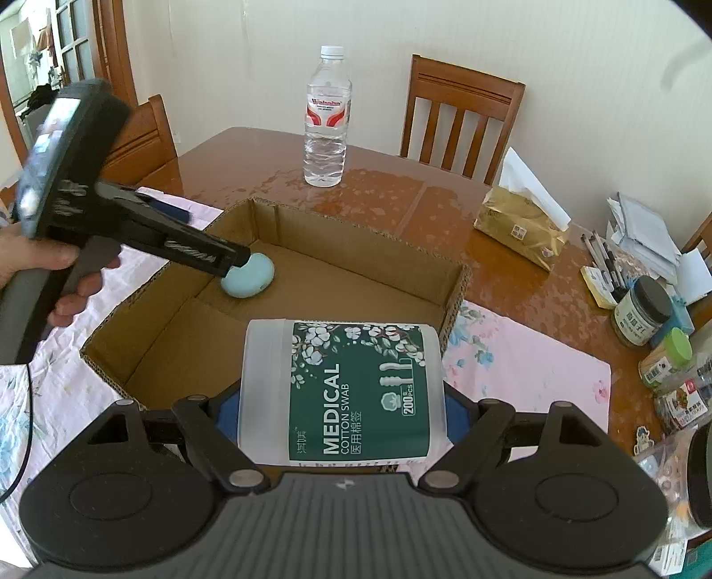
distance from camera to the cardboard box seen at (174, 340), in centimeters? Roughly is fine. 29 cm
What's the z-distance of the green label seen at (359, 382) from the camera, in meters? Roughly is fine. 0.12 m
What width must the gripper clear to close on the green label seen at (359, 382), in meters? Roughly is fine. 0.05 m
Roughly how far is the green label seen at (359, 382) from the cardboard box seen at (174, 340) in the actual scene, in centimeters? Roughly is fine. 25 cm
